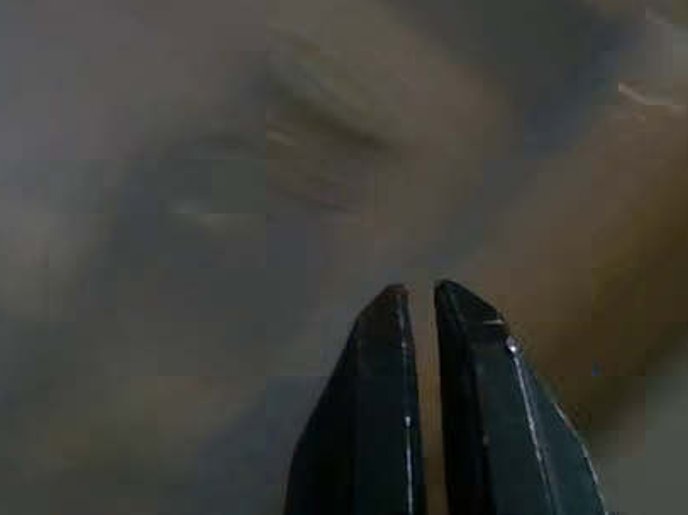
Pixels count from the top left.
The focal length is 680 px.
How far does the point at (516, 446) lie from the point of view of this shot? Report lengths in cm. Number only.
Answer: 7.1
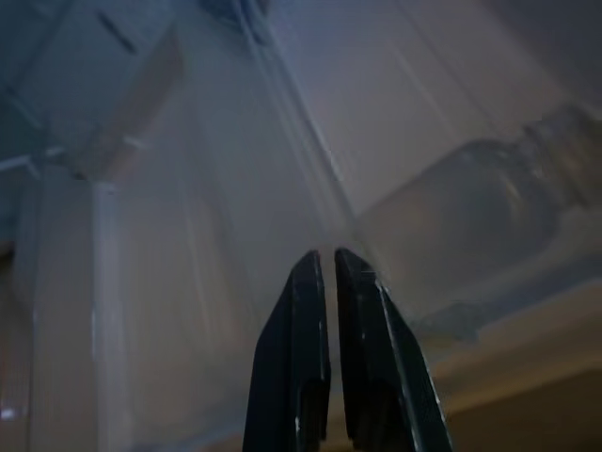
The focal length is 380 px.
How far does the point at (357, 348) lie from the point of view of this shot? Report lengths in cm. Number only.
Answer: 7.3
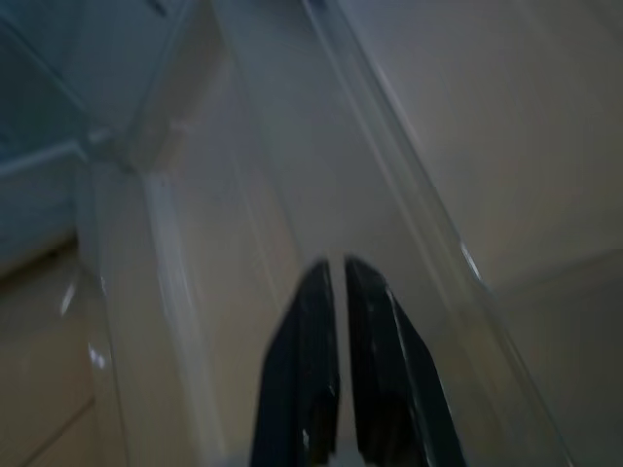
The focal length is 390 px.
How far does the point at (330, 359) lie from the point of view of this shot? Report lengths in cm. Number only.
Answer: 7.2
